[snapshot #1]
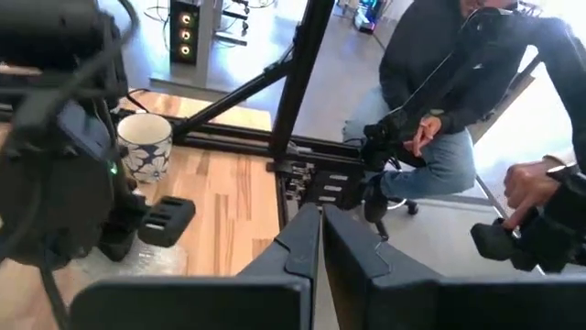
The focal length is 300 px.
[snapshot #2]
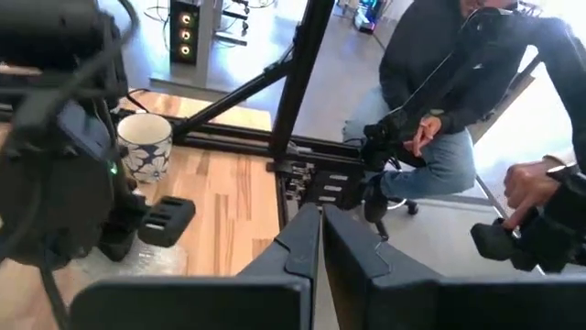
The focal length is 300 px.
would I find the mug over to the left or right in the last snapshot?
left

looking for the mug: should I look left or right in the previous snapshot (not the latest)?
left

